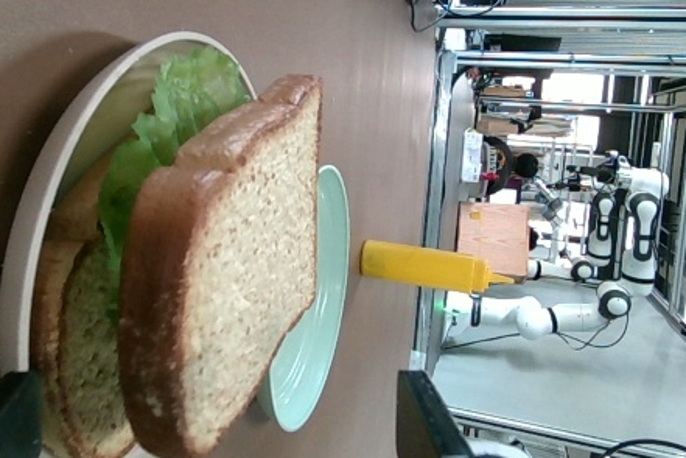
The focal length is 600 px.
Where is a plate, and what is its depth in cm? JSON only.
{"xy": [290, 393], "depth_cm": 47.9}
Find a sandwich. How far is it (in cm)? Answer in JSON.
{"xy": [176, 276], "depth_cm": 16.1}
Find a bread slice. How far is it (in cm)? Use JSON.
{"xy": [220, 245], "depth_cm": 17.9}
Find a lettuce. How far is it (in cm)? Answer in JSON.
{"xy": [199, 84], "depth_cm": 25.0}
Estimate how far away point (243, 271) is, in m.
0.199
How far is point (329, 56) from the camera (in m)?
0.548
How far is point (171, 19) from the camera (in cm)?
28.4
